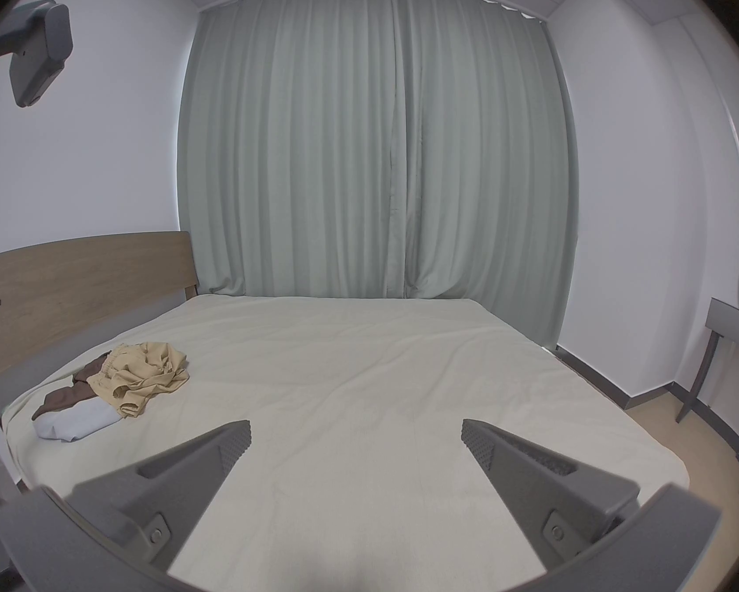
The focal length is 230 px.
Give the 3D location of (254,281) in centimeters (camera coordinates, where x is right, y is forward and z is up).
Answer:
(-79.4, 146.5, 10.5)

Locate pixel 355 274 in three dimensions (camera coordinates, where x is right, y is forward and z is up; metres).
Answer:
(-0.093, 1.488, 0.140)

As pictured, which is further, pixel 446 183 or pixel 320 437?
pixel 446 183

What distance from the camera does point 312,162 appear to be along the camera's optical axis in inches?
49.45

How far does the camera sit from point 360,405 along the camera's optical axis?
489 mm

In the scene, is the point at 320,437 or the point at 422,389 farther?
the point at 422,389

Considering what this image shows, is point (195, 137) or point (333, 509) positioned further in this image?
point (195, 137)

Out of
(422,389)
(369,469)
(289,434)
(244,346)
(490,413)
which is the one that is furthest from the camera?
(244,346)

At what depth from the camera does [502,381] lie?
1.915 feet

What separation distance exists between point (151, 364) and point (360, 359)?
2.112 feet

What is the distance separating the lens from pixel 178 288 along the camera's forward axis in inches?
47.67

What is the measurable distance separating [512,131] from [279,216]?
1.619 meters

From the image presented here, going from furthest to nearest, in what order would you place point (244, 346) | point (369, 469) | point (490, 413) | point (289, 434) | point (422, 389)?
1. point (244, 346)
2. point (422, 389)
3. point (490, 413)
4. point (289, 434)
5. point (369, 469)

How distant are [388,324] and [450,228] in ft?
2.513

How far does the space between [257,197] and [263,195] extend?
0.050m

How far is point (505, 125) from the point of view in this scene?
3.839ft

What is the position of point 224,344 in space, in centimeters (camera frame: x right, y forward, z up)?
(-54.8, 75.3, -17.8)

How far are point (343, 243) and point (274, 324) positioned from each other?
68.2 centimetres

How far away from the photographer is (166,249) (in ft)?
3.610

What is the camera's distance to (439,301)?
4.593ft

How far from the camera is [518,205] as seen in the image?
1.299 m

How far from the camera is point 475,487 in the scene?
0.932 feet

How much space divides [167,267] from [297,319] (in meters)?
0.972
